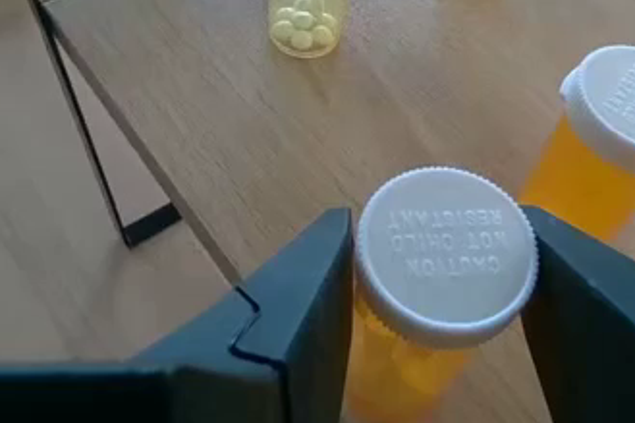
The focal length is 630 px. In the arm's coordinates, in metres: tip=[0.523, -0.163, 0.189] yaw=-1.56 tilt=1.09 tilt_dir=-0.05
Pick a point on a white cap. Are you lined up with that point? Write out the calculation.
White cap: at (444, 250)
Where the gripper would land, going straight down: (442, 229)
Gap right in the image: about -0.003 m
Gap up in the image: about -0.013 m
Image right, in the arm's axes = (cos(yaw), sin(yaw)) = (cos(-1.56), sin(-1.56)) = (0.011, -1.000)
Image up, in the arm's axes = (-sin(yaw), cos(yaw)) = (1.000, 0.011)
Move = gap right * image right + gap up * image up = -0.003 * (0.011, -1.000) + (-0.013) * (1.000, 0.011) = (-0.013, 0.003) m
Target = tip + move = (0.523, -0.163) + (-0.013, 0.003) = (0.510, -0.160) m
Length of the move = sqrt((-0.013)^2 + 0.003^2) = 0.013 m
Lined up (within 0.02 m)? 0.013 < 0.02, so yes
